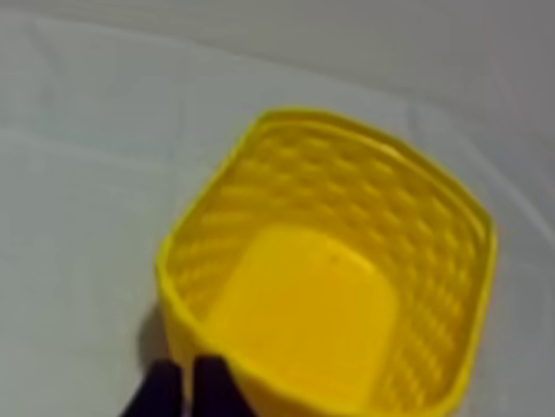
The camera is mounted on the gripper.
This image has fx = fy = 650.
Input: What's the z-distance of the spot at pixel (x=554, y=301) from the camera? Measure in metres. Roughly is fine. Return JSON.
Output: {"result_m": 0.54}
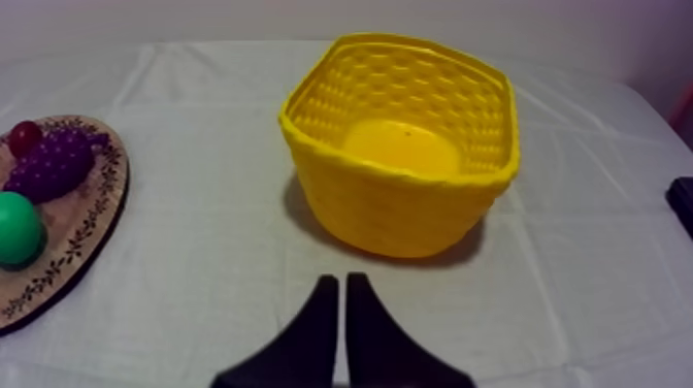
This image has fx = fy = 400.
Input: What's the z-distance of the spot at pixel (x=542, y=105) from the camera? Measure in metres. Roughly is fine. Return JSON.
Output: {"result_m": 0.54}
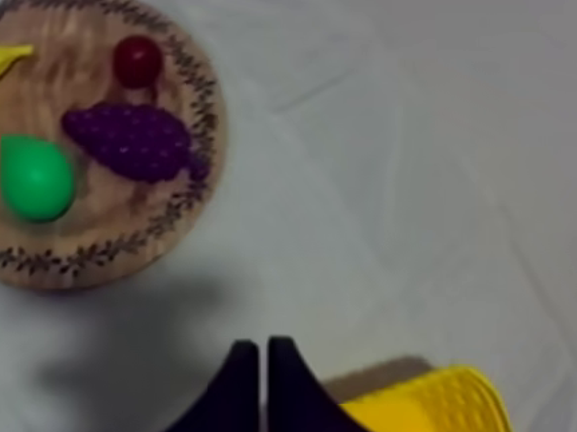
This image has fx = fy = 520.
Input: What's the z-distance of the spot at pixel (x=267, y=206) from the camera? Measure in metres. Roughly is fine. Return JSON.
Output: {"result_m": 0.47}
